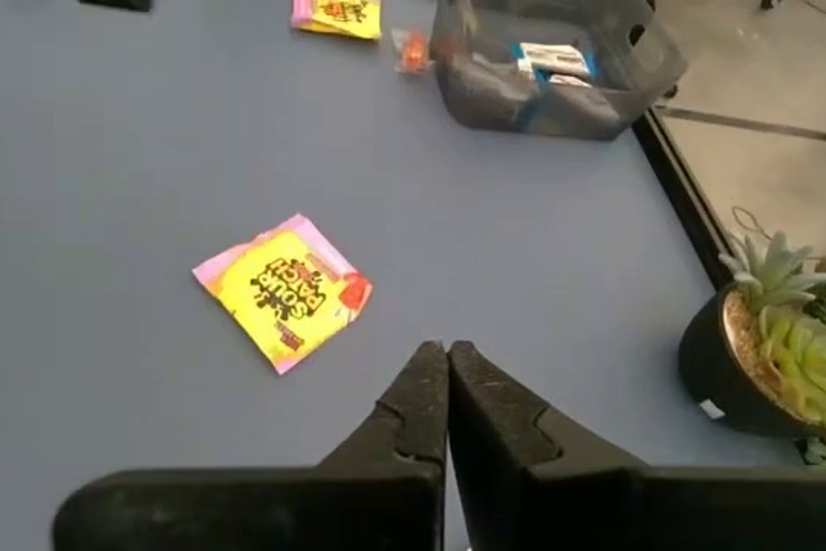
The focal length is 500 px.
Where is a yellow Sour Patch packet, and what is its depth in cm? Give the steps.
Location: (283, 280)
Endpoints: (250, 242), (331, 336)
Apparent size = sqrt((331 - 250)^2 + (336 - 242)^2) = 124 px
Real size: about 7.5 cm
Depth = focal length * real size / apparent size = 500 * 7.5 / 124 = 30.2 cm
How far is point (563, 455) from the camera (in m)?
0.06
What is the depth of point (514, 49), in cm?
47.8
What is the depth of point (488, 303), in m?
0.33
